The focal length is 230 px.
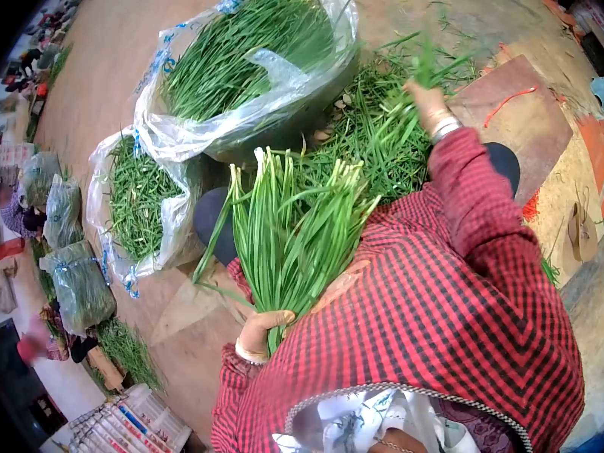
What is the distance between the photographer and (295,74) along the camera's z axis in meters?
0.397

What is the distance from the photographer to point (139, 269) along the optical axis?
1.893 ft

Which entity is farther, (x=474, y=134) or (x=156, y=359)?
(x=156, y=359)

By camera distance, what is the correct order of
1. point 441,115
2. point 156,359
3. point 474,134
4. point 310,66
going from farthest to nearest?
point 156,359
point 310,66
point 441,115
point 474,134

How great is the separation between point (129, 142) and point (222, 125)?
1.589 feet

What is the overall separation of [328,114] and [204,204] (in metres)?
0.464

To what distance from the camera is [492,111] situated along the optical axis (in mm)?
370

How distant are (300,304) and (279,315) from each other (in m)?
0.038

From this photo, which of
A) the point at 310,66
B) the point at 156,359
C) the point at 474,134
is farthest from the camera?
the point at 156,359

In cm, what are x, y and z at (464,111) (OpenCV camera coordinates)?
(36.8, -27.0, 38.9)

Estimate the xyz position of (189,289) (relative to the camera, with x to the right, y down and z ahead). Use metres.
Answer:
(-0.521, 0.282, 0.947)

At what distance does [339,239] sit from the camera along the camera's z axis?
0.347m

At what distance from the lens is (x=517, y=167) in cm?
28.2

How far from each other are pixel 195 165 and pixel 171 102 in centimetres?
22.1

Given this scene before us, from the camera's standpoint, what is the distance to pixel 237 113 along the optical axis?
0.457m

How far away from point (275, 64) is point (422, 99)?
0.995ft

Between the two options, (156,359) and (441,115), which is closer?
(441,115)

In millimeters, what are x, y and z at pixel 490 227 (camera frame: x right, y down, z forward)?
(222, 0, 207)

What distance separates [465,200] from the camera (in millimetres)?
250

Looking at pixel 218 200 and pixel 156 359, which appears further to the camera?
pixel 156 359

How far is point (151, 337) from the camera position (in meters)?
1.137

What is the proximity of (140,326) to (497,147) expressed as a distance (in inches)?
74.13

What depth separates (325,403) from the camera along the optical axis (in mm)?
157
